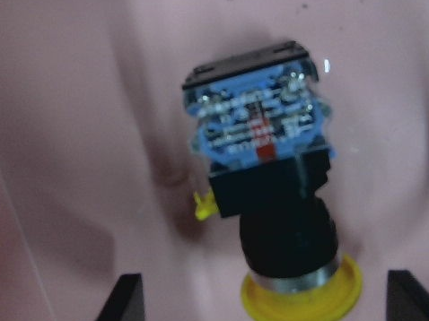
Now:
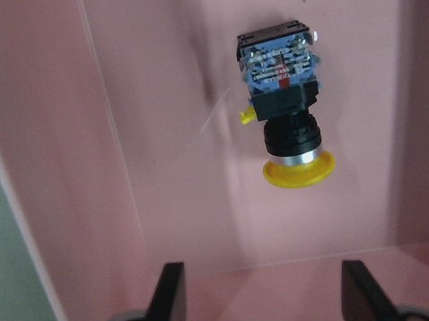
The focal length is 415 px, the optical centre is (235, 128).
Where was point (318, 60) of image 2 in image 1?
[327, 111]
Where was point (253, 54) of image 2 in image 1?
[207, 100]
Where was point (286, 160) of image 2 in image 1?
[278, 285]
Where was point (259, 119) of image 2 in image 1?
[225, 215]
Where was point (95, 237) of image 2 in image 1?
out of view
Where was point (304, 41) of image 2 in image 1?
[302, 77]
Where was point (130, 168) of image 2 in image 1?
[42, 271]
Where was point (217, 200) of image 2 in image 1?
[180, 320]
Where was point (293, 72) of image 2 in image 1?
[281, 133]
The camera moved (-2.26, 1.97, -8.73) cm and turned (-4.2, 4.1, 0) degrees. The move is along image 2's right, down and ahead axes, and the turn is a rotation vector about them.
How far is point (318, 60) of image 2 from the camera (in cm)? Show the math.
Match in image 1: (327, 111)
Lens distortion: small
With the camera's turn undone = (327, 111) rotated by (4.2, -4.1, 0) degrees = (297, 81)
Parallax in x = 297 - 318 = -21 px
Pixels from centre = 297 - 235 = 62 px
Depth = (focal length * move right - pixels from centre * move ahead) / parallax = (415 * (-2.26) - 62 * (-8.73)) / (-21) = (-937.9 - (-541.26)) / (-21) = -396.64 / (-21) = 18.9 cm
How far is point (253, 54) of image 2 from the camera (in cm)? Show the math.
Match in image 1: (207, 100)
Lens distortion: small
With the camera's turn undone = (207, 100) rotated by (4.2, -4.1, 0) degrees = (177, 69)
Parallax in x = 177 - 253 = -76 px
Pixels from centre = 177 - 235 = -58 px
Depth = (focal length * move right - pixels from centre * move ahead) / parallax = (415 * (-2.26) - (-58) * (-8.73)) / (-76) = (-937.9 - 506.34) / (-76) = -1444.24 / (-76) = 19.0 cm
